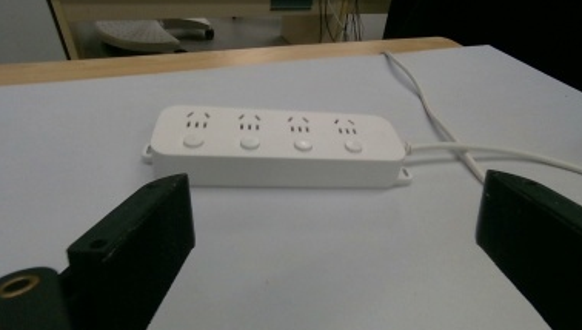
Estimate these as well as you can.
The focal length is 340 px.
Identify the one closer to the camera: the power strip seen at (276, 147) or the surface at (527, 266).
Answer:
The surface at (527, 266) is in front.
Measure the straight-line distance from the surface at (527, 266) to the power strip seen at (276, 147). Measure in centimeters.
Answer:
Around 19.8 centimetres.
What is the distance between the camera and the surface at (185, 88)? Measure in centimeters.
Answer:
37.0 centimetres.
the surface at (548, 144) or the surface at (371, 193) nearer to camera
Answer:
The surface at (371, 193), it seems.
